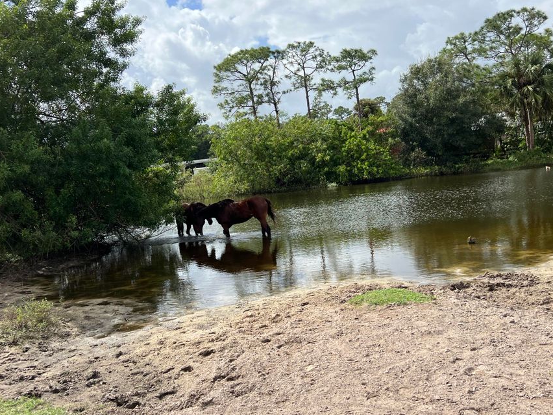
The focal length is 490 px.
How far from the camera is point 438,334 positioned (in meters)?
5.13

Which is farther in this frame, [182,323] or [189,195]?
[189,195]

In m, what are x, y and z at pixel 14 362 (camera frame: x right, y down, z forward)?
(-3.15, 1.86, 5.81)

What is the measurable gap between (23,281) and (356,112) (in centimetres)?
4520

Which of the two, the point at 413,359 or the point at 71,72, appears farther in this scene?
the point at 71,72

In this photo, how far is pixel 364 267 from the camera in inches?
416

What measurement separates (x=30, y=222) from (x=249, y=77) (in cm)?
4105

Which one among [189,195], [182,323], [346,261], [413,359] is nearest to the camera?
[413,359]

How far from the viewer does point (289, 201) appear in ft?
95.2

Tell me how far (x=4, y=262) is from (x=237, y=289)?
6.59 meters

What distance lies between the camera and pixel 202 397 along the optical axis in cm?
449

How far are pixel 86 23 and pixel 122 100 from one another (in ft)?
8.87

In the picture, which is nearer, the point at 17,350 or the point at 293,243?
the point at 17,350

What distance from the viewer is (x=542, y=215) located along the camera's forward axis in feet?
51.7

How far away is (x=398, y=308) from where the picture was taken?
623 centimetres

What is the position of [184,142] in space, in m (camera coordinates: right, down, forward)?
(-3.31, -2.32, 17.33)

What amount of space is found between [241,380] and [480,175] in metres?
36.0

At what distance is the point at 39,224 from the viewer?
41.0ft

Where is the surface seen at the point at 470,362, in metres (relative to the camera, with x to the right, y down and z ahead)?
(1.72, 1.37, 4.39)

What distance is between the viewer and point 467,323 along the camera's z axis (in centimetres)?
542

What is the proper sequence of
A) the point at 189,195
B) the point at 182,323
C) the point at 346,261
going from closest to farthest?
the point at 182,323 < the point at 346,261 < the point at 189,195

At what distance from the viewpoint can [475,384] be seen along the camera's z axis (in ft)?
13.1

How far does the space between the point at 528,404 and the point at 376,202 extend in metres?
20.4
